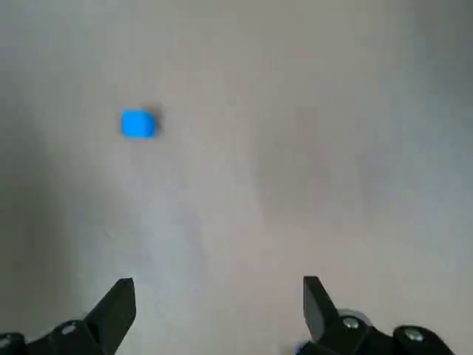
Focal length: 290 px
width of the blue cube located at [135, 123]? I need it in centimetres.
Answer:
Approx. 2.8 cm.
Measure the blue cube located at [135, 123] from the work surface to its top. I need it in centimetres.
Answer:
Approx. 2.6 cm.
